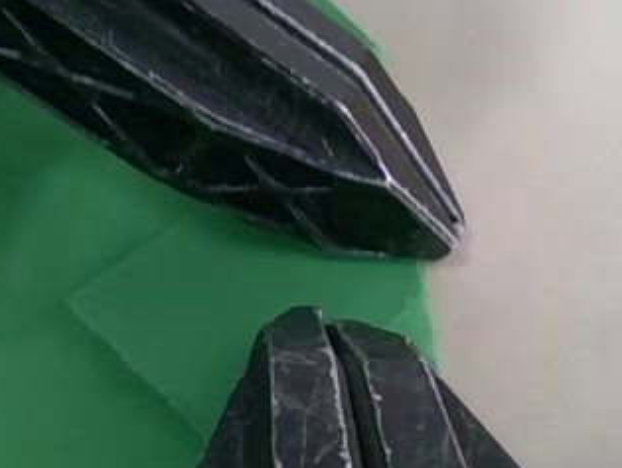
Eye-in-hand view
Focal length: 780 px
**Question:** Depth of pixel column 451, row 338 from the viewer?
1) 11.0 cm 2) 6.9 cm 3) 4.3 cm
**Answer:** 1

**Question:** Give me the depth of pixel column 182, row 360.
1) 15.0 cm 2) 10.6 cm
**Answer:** 2

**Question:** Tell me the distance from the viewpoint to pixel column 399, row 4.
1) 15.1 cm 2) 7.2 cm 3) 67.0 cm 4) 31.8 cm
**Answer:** 1

